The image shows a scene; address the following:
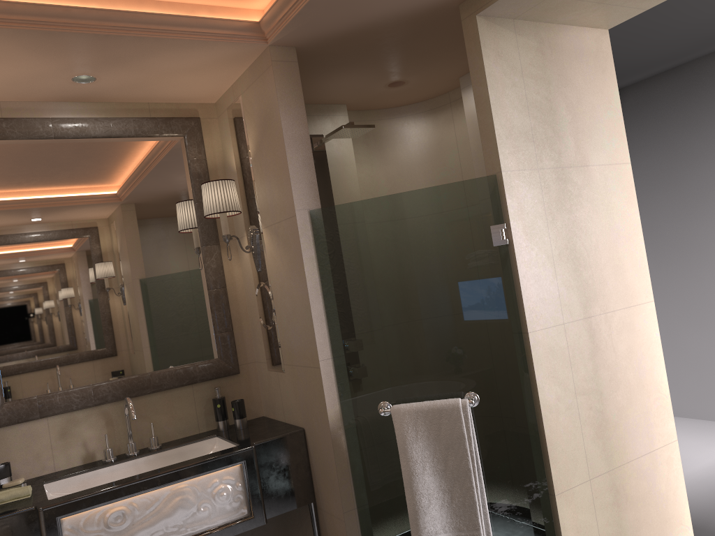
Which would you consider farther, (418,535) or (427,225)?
(427,225)

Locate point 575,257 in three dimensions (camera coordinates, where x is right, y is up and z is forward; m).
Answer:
(0.90, 0.04, 2.57)

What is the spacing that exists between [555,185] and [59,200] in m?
2.17

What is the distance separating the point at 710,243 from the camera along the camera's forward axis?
4505mm

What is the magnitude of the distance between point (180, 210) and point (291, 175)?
774 millimetres

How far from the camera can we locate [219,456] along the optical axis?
2515mm

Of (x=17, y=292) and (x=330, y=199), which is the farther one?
(x=330, y=199)

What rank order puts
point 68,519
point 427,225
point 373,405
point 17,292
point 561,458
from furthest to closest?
point 427,225 > point 373,405 > point 17,292 > point 561,458 > point 68,519

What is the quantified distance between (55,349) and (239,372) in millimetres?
855

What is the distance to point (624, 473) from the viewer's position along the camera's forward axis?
2.59 metres

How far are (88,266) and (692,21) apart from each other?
3.57 metres

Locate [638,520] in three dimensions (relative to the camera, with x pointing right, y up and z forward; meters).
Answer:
(1.18, -1.06, 2.60)

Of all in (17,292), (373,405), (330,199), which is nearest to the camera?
(17,292)

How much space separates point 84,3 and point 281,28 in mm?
717

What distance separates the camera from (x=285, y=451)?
2.71 m

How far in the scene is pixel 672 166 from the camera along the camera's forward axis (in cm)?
467

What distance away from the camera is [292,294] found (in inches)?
106

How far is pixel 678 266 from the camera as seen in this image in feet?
15.5

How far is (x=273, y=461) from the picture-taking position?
2.68 metres

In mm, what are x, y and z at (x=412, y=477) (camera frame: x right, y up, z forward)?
(212, -811, 2394)

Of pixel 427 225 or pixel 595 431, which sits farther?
pixel 427 225

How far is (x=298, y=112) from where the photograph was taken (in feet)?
8.61

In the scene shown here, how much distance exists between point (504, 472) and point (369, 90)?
11.6ft
